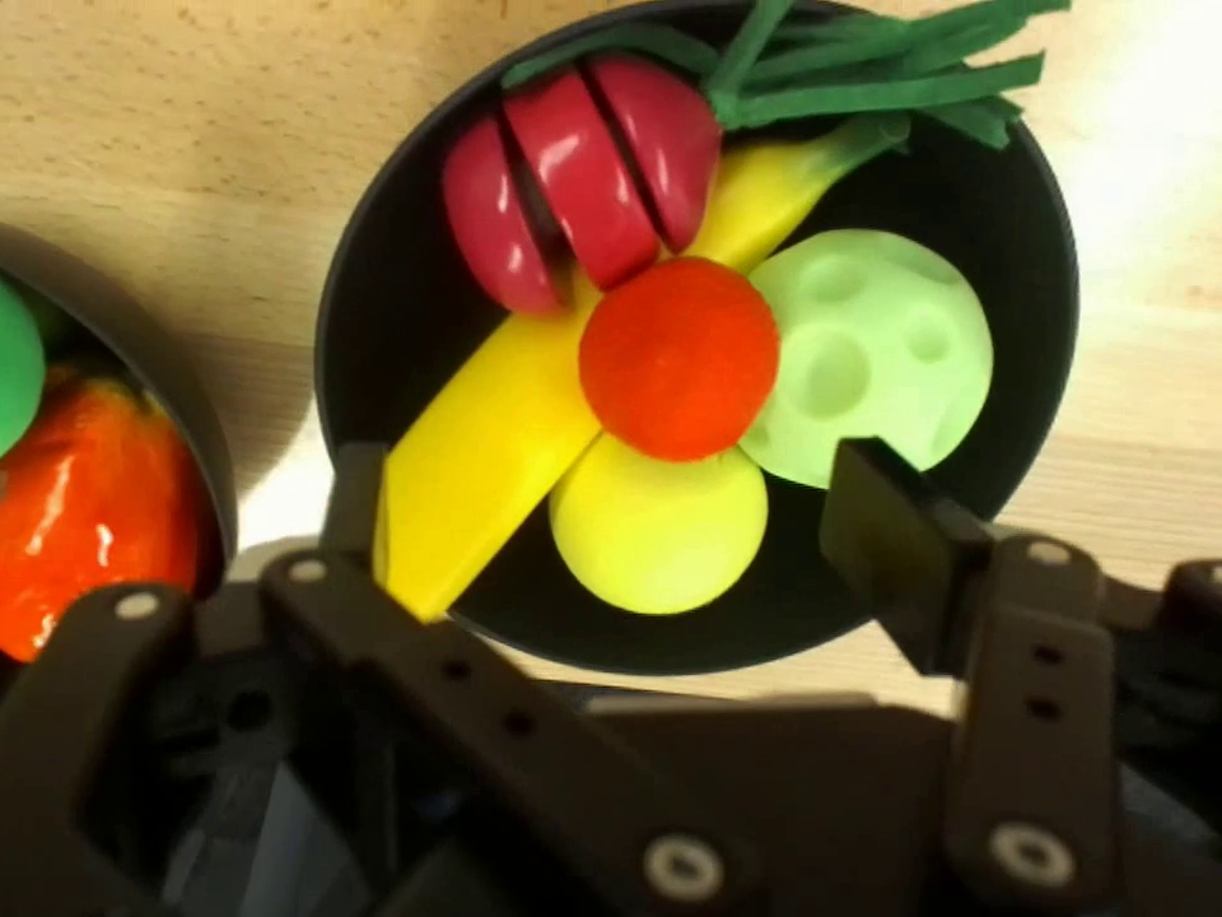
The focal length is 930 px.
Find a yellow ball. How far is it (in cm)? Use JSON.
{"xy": [661, 541], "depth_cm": 25.4}
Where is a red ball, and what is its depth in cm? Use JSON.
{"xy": [679, 361], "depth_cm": 20.2}
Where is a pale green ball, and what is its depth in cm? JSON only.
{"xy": [872, 350], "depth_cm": 21.8}
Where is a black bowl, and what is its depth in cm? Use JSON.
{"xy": [388, 324], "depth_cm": 24.4}
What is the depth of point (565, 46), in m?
0.19
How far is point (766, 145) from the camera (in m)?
0.23
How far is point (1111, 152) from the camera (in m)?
0.25
